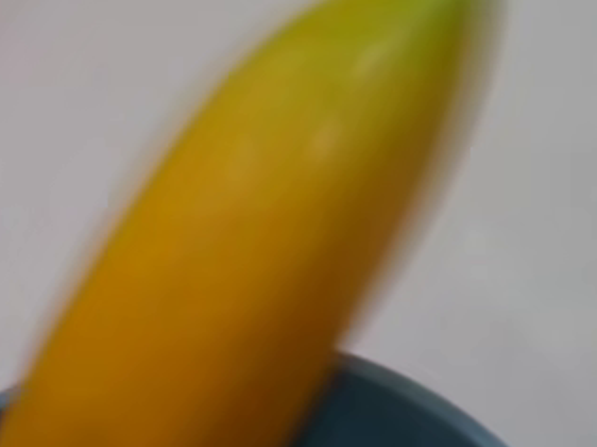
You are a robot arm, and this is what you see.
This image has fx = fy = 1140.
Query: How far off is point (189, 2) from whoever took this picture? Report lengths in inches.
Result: roughly 22.0 inches
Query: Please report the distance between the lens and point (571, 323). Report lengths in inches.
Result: roughly 13.9 inches
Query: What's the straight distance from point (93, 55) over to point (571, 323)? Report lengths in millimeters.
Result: roughly 304 millimeters
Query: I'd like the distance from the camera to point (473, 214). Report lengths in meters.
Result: roughly 0.399 meters
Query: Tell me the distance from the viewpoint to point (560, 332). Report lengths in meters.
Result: roughly 0.353 meters
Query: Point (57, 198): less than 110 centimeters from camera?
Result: yep
